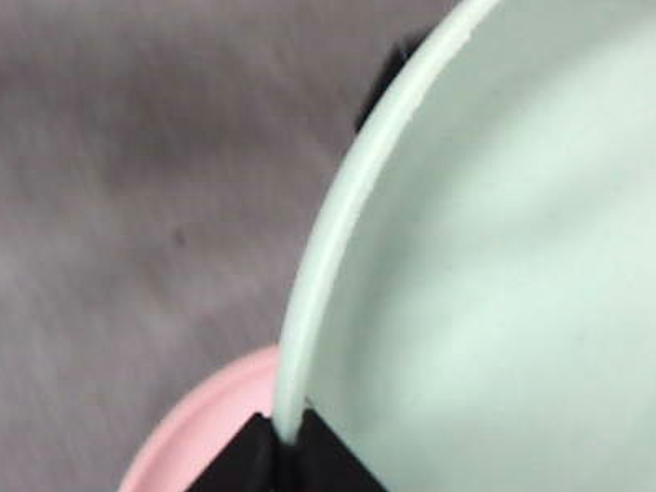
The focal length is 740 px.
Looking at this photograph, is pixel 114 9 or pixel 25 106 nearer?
pixel 25 106

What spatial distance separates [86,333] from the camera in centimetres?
33.8

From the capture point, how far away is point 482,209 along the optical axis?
15.6 centimetres

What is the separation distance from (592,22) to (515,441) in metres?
0.09

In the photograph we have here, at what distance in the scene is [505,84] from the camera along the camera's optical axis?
0.473ft

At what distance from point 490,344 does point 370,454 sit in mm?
38

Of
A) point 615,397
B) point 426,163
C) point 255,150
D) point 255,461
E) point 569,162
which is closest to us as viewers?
point 255,461

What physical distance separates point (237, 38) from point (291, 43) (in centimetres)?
3.0

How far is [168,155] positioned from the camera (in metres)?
0.38

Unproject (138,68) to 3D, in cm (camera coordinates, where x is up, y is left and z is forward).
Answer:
(9.4, 10.0, 38.7)

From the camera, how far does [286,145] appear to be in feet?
1.28

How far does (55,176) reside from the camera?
1.180ft

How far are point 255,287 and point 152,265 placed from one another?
5.1cm

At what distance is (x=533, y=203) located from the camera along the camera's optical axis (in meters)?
0.16

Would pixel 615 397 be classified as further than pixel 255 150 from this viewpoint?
No

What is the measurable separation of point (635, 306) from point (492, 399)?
4.6cm

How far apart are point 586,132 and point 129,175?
0.26m

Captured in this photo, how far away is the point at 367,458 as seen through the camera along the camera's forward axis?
15.1 cm

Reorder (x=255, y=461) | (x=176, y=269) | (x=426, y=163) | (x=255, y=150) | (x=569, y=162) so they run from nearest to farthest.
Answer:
1. (x=255, y=461)
2. (x=426, y=163)
3. (x=569, y=162)
4. (x=176, y=269)
5. (x=255, y=150)

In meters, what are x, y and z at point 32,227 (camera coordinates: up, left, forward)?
(0.009, 0.142, 0.349)

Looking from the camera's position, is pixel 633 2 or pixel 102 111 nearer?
pixel 633 2

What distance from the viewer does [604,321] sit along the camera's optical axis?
0.18 m

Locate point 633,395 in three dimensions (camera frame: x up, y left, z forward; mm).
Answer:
(-38, -78, 196)
